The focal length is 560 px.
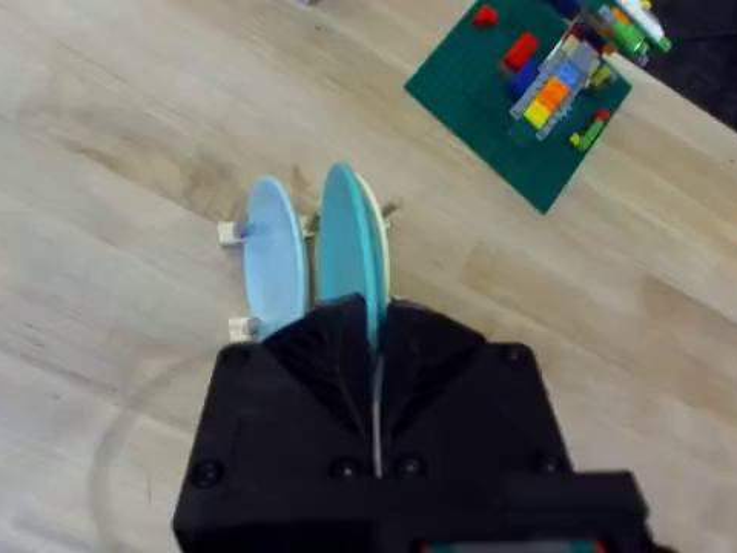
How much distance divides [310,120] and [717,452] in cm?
45.8

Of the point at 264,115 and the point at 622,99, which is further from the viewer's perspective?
the point at 622,99

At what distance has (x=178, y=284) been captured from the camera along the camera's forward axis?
0.393 meters

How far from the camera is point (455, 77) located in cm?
46.8

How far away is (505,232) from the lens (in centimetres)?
46.8

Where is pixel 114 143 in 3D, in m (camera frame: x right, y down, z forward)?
(-0.177, -0.093, 0.391)

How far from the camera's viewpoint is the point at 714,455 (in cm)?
50.2

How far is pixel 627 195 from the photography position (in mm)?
507

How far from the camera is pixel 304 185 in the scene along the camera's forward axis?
16.75 inches

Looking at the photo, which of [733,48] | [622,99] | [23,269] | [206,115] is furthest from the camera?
[733,48]

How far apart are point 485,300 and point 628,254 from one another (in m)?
0.149

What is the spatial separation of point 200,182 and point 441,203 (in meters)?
0.187

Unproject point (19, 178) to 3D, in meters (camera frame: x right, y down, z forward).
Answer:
(-0.232, -0.065, 0.372)

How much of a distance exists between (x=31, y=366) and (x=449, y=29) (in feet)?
1.334

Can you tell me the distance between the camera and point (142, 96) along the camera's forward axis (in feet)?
1.312

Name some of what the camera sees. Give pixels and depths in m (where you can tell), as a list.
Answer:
- teal plate [352,254]
- pale blue plate [275,264]: 0.348 m

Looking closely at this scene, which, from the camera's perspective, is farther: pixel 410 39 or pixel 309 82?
pixel 410 39

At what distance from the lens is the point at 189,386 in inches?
15.26
